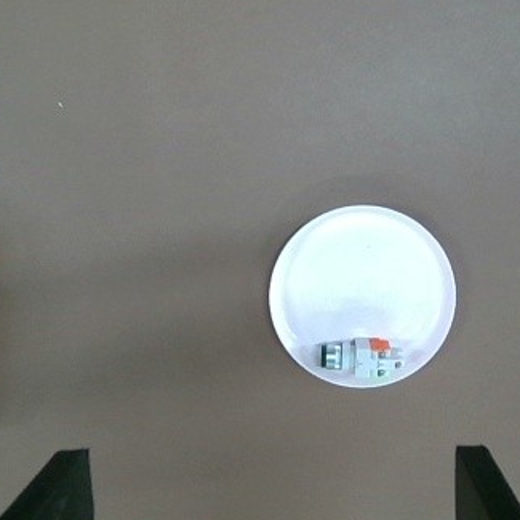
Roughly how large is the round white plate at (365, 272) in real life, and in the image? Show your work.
Actual size ≈ 18.6 cm
Opposite edges: (269, 296), (455, 296)
Size in the image = 455 - 269 = 186 px
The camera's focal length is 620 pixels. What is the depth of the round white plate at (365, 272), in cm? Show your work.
Depth = focal length * actual size / size in the image = 620 * 18.6 / 186 = 62.0 cm
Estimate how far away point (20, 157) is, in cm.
62.3
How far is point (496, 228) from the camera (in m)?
0.62
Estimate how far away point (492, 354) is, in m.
0.64
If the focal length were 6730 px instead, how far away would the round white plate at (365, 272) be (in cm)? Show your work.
Depth = focal length * actual size / size in the image = 6730 * 18.6 / 186 = 673.0 cm
